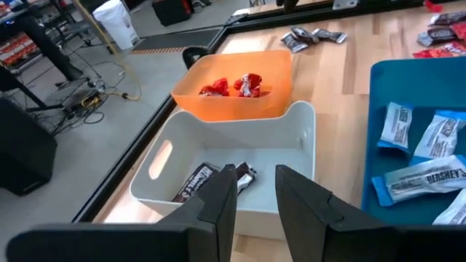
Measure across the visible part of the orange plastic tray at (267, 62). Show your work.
Physical size ≈ 20.1 cm
Opposite edges: (172, 90), (291, 82)
Apparent size = √((291 - 172)² + (90 - 82)²) = 119 px
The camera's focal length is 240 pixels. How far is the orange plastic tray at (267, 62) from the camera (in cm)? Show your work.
Depth = focal length · physical size / apparent size = 240 · 20.1 / 119 = 40.5 cm
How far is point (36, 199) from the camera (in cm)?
180.5
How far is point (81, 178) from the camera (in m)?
1.825
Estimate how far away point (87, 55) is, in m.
3.933
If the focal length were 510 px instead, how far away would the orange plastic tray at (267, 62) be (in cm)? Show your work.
Depth = focal length · physical size / apparent size = 510 · 20.1 / 119 = 86.1 cm
